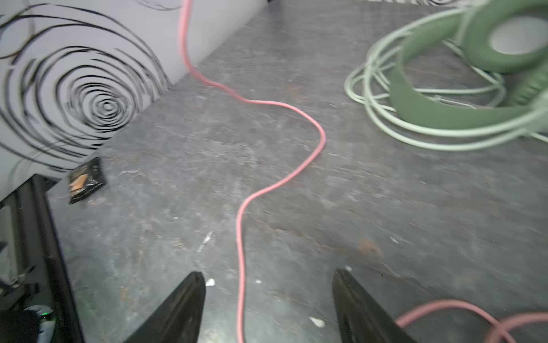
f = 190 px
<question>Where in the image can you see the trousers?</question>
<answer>trousers not visible</answer>
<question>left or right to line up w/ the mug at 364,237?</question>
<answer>not in frame</answer>
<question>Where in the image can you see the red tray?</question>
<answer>red tray not visible</answer>
<question>how far left or right do the fingers have to go to be in line with the small dark foil packet at 86,181
No need to be exact. Write numbers in words.</question>
<answer>thirty centimetres left</answer>
